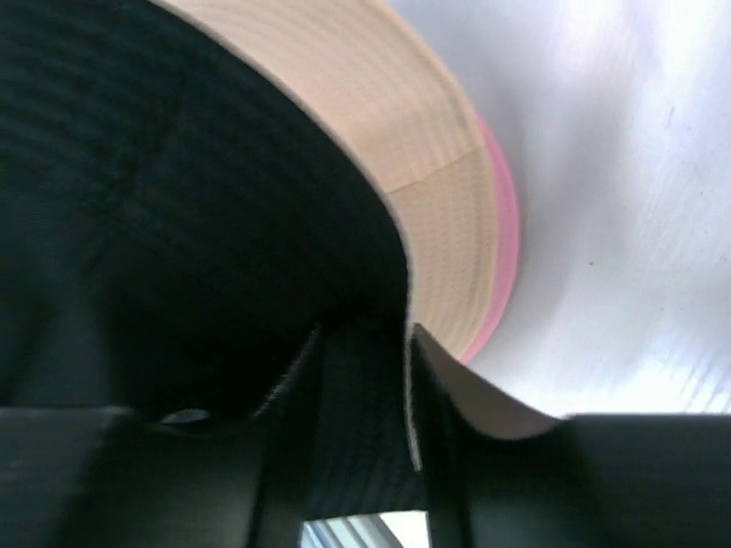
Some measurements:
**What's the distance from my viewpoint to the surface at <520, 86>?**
24.4 centimeters

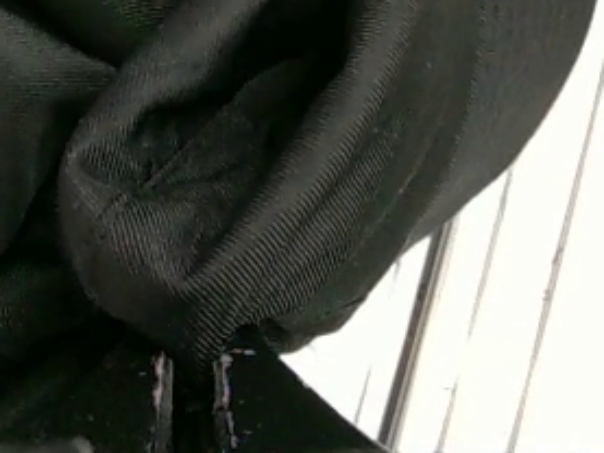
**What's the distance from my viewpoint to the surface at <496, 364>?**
36.7 centimeters

